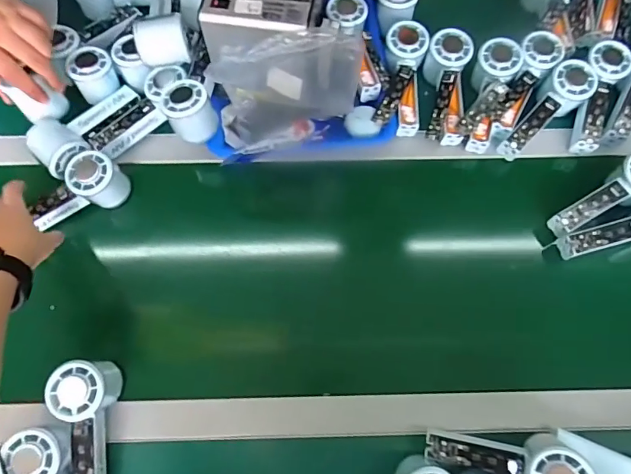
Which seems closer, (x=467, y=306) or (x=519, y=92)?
(x=519, y=92)

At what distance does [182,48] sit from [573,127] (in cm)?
52.8

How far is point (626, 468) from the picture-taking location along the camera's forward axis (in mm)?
456

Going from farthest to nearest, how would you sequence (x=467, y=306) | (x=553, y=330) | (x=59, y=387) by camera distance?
(x=467, y=306) → (x=553, y=330) → (x=59, y=387)

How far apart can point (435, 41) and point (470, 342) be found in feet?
1.80

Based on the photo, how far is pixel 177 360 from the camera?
2.449ft

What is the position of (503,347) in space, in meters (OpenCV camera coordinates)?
(0.337, 0.198, 0.795)

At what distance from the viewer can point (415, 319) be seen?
0.94m

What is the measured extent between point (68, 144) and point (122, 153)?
0.06 meters

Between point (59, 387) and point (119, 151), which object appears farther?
point (119, 151)

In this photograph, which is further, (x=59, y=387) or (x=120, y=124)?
(x=120, y=124)

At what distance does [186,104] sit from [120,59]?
0.452ft

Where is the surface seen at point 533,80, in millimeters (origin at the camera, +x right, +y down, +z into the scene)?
(290, -208, 592)

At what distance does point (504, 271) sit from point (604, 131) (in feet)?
0.94

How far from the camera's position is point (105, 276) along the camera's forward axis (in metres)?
0.65

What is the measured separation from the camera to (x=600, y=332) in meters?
0.63

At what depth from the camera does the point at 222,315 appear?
2.612 ft

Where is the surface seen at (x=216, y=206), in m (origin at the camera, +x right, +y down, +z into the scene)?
(-0.166, -0.051, 0.743)

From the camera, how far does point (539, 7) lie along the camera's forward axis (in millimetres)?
650

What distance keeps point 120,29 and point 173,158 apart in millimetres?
196

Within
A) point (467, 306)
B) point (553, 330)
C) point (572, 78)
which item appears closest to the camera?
point (572, 78)

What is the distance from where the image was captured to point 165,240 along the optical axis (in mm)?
737

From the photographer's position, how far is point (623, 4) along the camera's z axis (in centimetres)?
63.1
